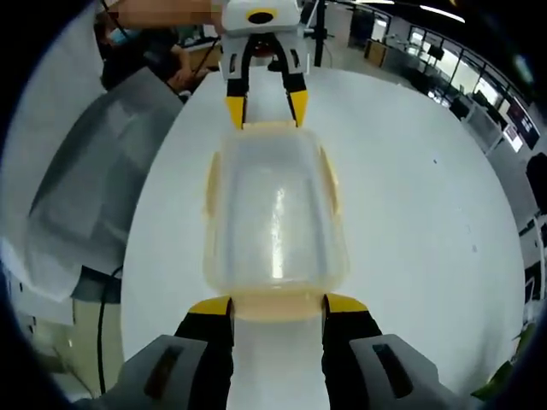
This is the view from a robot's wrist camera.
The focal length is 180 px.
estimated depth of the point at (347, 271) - 7 in.
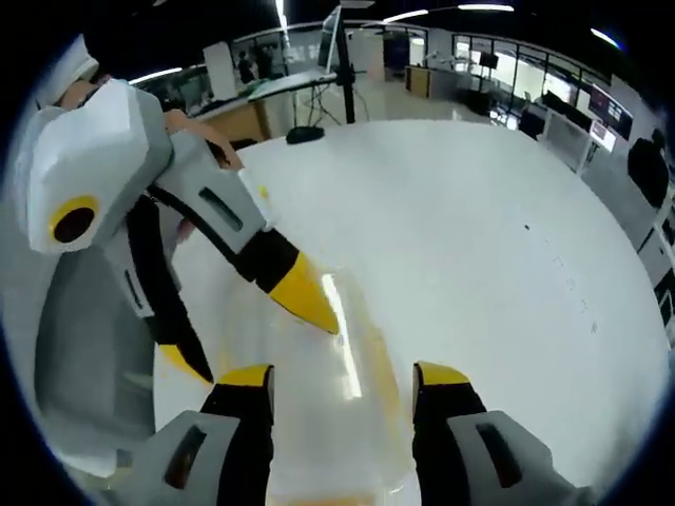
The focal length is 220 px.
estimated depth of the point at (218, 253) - 12 in.
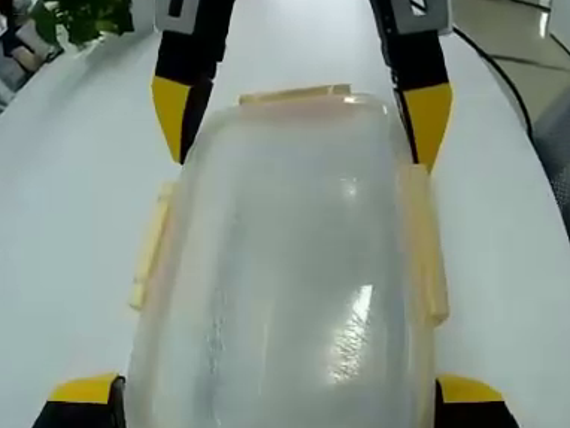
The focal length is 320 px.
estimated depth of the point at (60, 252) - 10 in.
